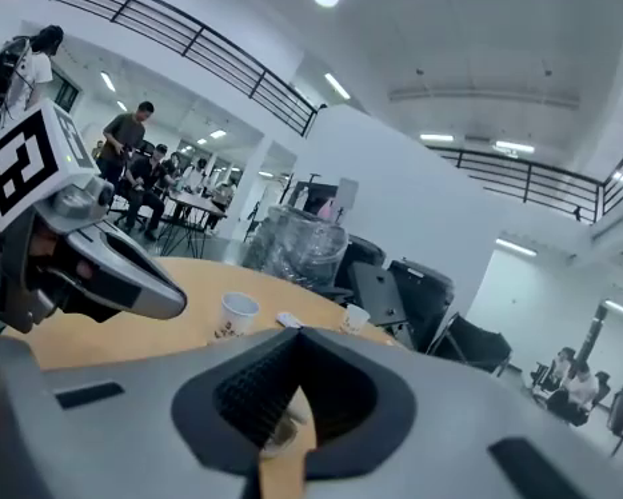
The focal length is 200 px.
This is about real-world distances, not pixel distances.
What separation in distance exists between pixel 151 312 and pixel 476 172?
5.01 m

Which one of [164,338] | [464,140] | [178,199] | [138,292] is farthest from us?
[464,140]

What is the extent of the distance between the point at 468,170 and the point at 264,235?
171.06 inches

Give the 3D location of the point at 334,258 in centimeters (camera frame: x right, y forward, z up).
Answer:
(17.0, 150.5, -6.6)

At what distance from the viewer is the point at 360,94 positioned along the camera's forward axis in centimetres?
475.4

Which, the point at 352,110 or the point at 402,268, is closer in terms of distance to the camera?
the point at 402,268

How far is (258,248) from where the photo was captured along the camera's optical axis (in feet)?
5.29

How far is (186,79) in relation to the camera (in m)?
2.51

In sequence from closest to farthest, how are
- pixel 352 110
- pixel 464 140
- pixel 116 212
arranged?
1. pixel 116 212
2. pixel 352 110
3. pixel 464 140

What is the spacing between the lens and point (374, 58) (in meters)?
3.98

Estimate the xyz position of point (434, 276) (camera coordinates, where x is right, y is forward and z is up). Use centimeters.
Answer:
(93.0, 141.3, -21.8)

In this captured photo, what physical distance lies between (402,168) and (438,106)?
4.60 metres

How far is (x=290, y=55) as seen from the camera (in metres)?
3.51

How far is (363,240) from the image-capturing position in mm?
2136

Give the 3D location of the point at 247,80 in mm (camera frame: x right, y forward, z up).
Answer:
(-1288, 3209, 3476)

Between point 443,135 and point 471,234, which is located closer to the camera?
point 471,234

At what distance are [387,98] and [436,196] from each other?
5.41 metres

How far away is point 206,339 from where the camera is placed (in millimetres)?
326

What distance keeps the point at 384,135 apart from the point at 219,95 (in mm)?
3187

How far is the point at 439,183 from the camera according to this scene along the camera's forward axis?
84.20 inches

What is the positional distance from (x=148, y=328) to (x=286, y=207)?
134.0 cm

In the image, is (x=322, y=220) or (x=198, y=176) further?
(x=198, y=176)

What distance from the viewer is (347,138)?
3268 millimetres
